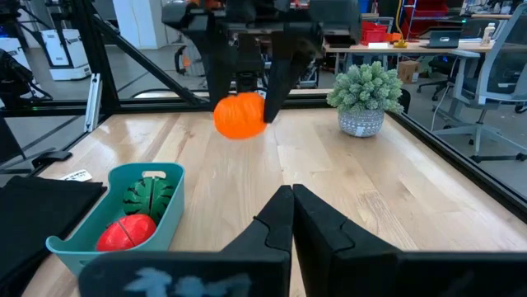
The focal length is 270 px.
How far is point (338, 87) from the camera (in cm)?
54.5
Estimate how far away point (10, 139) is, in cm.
207.3
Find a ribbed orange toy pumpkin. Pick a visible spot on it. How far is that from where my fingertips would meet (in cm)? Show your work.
Where the fingertips would meet: pixel (290, 195), depth ~ 10.9 cm
Ribbed orange toy pumpkin: pixel (240, 124), depth ~ 22.9 cm
Forward = object depth - fingertip depth = 22.9 - 10.9 = 12.0 cm
Right of the fingertips ~ -3.1 cm
Down from the fingertips ~ -4.0 cm
Distance = sqrt(forward**2 + right**2 + down**2) = sqrt(12.0**2 + (-3.1)**2 + (-4.0)**2) = 13.0 cm
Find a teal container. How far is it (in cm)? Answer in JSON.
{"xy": [97, 218], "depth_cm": 31.6}
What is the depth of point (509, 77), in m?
1.83
